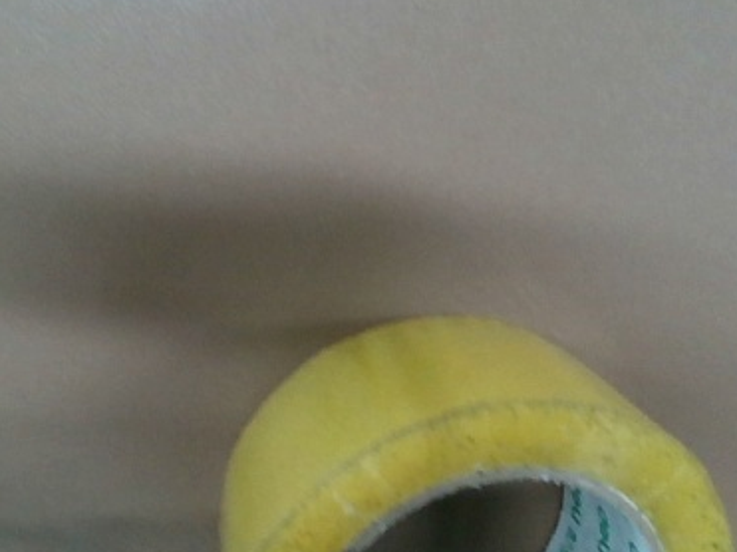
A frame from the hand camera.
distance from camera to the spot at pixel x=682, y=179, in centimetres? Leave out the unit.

18.8

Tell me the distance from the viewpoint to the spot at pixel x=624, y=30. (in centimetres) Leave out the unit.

17.5

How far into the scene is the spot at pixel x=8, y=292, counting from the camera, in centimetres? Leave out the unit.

16.1

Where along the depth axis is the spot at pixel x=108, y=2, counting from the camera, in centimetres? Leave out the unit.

15.1

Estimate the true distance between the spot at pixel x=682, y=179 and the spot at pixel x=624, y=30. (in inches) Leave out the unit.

1.5

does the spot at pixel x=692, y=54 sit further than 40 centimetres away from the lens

no

